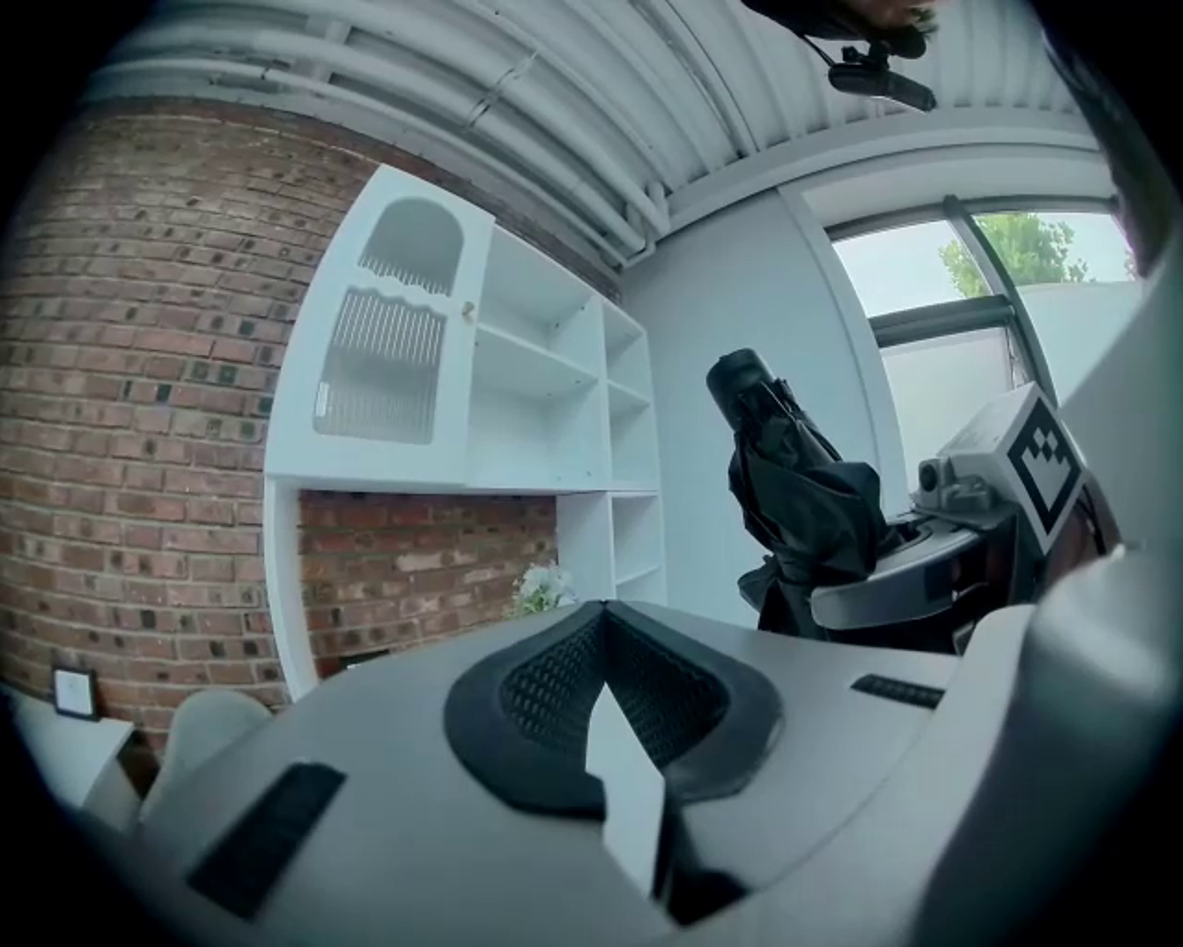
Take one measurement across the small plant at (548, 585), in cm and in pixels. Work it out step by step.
True span ~ 13.5 cm
Opposite edges: (514, 593), (570, 581)
Span in pixels = sqrt((570 - 514)**2 + (593 - 581)**2) = 57 px
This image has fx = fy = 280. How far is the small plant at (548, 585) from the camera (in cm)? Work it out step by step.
Depth = focal length * true span / span in pixels = 280 * 13.5 / 57 = 66.3 cm
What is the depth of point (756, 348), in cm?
104.2
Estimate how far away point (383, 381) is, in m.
0.357
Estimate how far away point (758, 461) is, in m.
0.137
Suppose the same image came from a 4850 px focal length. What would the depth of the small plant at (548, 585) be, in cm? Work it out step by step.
Depth = focal length * true span / span in pixels = 4850 * 13.5 / 57 = 1148.7 cm
